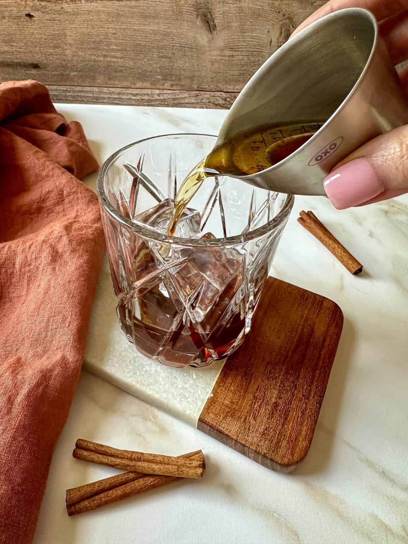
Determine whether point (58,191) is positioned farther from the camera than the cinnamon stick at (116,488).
yes
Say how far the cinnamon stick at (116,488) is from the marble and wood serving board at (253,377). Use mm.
94
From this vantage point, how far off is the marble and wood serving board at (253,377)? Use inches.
15.0
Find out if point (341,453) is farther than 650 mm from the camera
no
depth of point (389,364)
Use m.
0.401
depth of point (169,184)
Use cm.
43.5
